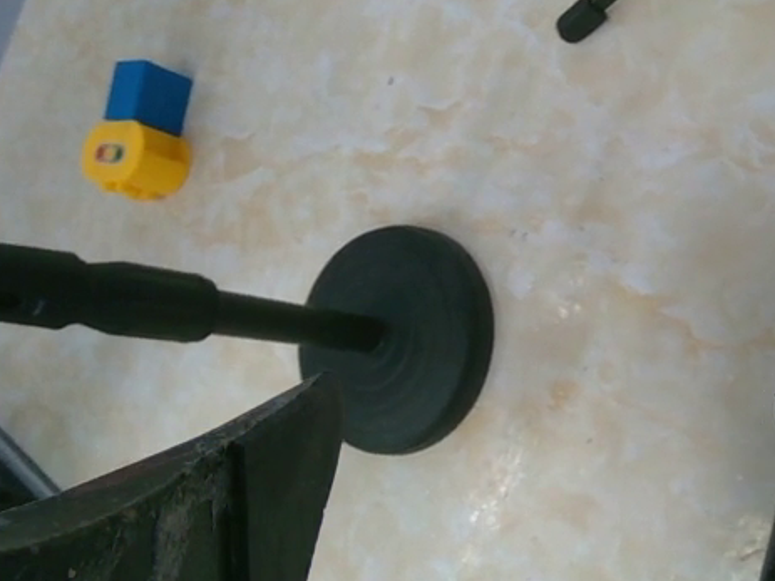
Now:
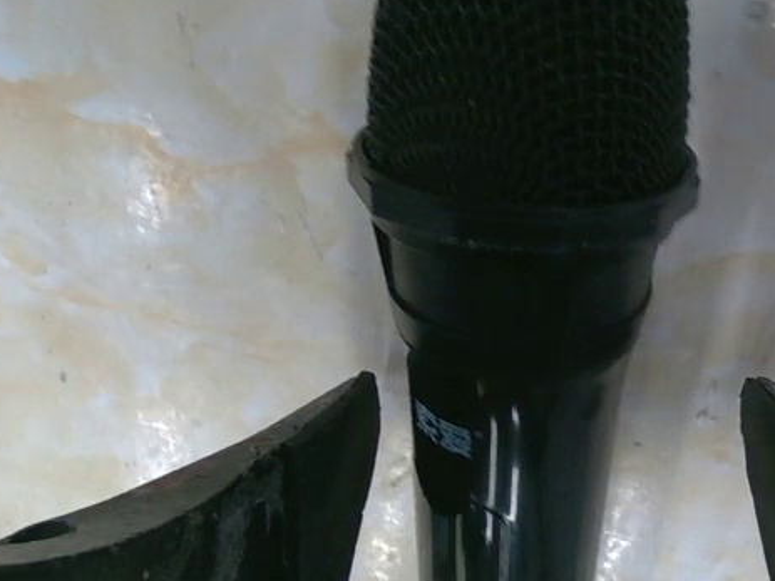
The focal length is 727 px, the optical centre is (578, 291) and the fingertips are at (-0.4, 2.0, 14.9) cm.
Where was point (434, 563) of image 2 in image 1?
out of view
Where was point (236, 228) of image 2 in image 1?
[711, 376]
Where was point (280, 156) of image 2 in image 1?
[746, 345]
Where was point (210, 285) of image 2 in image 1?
[685, 403]
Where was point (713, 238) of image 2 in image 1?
out of view
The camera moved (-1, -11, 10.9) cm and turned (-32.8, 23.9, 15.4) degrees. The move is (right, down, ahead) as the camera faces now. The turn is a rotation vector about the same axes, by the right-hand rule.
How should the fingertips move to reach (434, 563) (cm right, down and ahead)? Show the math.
In image 1: out of view, so can't triangulate
Depth by eye ~ 13.2 cm
Right of the camera = (x - centre x) * depth / focal length = (434 - 578) * 13.2 / 727 = -2.6 cm
Down from the camera = (y - centre y) * depth / focal length = (563 - 291) * 13.2 / 727 = 4.9 cm
From the fingertips = (right, down, depth) - fingertips = (-2.6, 4.9, 13.2) - (-0.4, 2.0, 14.9) = (-2.2, 2.9, -1.7) cm
Between the fingers? maybe
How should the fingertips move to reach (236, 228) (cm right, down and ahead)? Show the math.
In image 1: (711, 376)
Lens distortion: small
With the camera's turn undone = (711, 376) rotated by (32.8, -23.9, -15.4) degrees = (352, -68)
Parallax in y = -68 - 228 = -296 px
Pixels from centre = -68 - 291 = -359 px
Depth = (focal length * move down - pixels from centre * move ahead) / parallax = (727 * (-11) - (-359) * 10.9) / (-296) = (-7997 - (-3913.1)) / (-296) = -4083.9 / (-296) = 13.8 cm
Right of the camera = (x - centre x) * depth / focal length = (236 - 578) * 13.8 / 727 = -6.5 cm
Down from the camera = (y - centre y) * depth / focal length = (228 - 291) * 13.8 / 727 = -1.2 cm
From the fingertips = (right, down, depth) - fingertips = (-6.5, -1.2, 13.8) - (-0.4, 2.0, 14.9) = (-6.1, -3.2, -1.1) cm
Between the fingers? no
